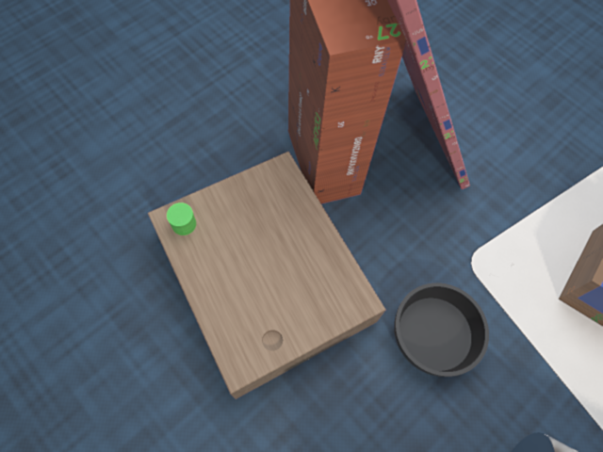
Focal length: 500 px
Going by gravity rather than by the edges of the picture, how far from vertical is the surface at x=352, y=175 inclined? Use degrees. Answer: 0
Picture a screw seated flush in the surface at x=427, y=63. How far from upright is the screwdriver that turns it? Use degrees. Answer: 90
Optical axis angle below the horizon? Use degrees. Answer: 66
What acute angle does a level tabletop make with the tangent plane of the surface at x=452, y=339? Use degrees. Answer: 0
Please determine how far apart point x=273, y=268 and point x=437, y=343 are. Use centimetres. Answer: 11
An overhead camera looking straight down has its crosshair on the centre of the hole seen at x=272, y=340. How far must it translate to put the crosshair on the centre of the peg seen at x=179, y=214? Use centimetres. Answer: 9
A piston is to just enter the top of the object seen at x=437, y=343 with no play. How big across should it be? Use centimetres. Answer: 5
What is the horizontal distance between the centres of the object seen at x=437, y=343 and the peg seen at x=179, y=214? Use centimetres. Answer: 17
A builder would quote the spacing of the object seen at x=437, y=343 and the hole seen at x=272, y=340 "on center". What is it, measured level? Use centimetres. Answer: 10
